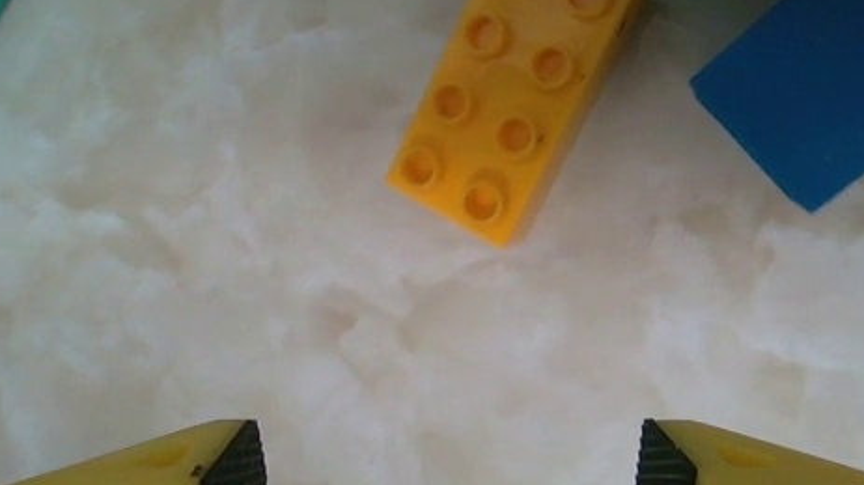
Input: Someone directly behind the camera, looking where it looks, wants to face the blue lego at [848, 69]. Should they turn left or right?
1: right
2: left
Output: 1
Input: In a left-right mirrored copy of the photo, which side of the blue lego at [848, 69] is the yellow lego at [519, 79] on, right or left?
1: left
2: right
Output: 2
